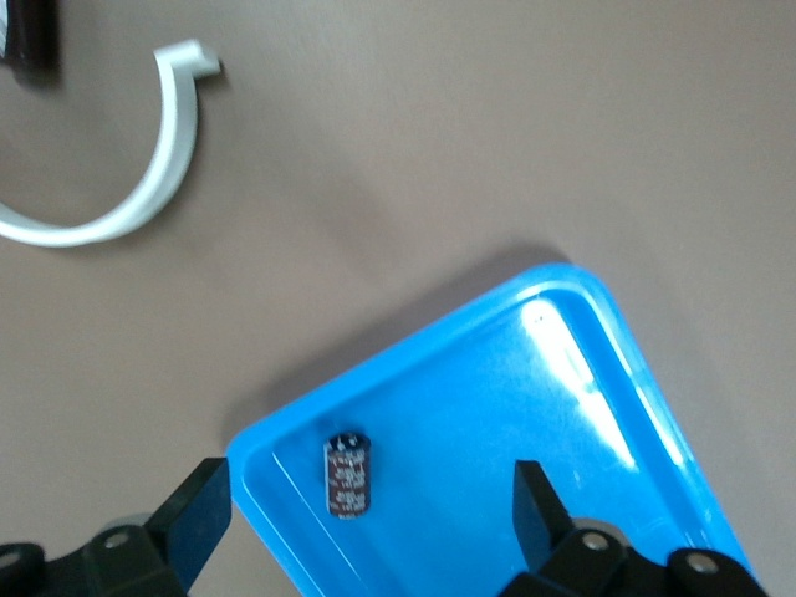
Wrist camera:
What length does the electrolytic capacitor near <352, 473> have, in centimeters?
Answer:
5.2 centimeters.
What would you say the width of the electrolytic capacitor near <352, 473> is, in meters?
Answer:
0.027 meters.
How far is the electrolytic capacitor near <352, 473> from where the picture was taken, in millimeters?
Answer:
298 millimeters.
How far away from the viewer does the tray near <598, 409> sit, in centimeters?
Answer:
31.6 centimeters.
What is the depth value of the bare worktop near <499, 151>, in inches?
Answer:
11.3 inches.
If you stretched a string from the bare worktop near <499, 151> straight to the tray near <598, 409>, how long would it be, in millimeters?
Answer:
178 millimeters.
